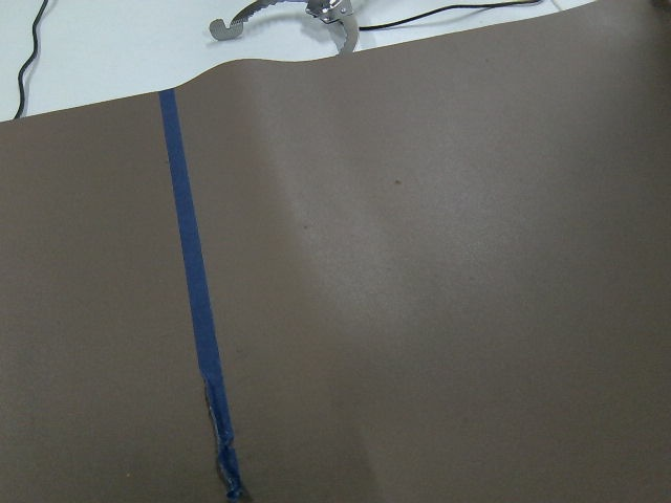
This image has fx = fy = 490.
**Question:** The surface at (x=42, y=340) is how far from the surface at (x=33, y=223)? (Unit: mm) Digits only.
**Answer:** 73

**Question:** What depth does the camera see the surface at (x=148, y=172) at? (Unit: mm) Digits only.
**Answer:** 290

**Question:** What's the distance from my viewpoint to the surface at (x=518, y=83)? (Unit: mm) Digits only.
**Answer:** 324

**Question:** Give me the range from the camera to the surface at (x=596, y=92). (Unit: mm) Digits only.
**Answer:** 319

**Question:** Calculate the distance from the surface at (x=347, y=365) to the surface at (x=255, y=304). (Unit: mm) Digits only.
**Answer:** 56

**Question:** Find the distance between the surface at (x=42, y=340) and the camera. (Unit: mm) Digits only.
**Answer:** 238

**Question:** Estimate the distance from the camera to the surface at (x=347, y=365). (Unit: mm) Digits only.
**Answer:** 230

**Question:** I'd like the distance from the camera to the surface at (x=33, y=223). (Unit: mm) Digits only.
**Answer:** 272

